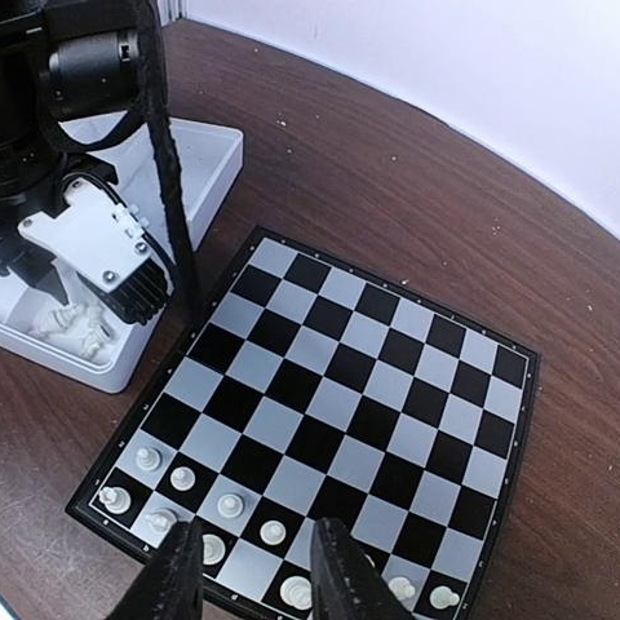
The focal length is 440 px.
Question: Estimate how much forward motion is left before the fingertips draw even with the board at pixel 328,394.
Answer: Roughly 19.1 cm.

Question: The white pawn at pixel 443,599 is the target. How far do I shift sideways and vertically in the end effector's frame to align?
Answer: It's 12.4 cm to the right and 17.7 cm down.

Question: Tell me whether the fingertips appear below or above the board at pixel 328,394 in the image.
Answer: The fingertips appear below the board at pixel 328,394 in the image.

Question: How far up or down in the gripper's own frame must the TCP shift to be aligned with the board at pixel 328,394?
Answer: The gripper's vertical error to the board at pixel 328,394, expressed in its own frame, is 9.2 cm down.

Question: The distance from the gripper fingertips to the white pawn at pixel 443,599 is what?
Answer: I estimate 22.5 cm.

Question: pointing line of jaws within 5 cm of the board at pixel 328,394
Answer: nope

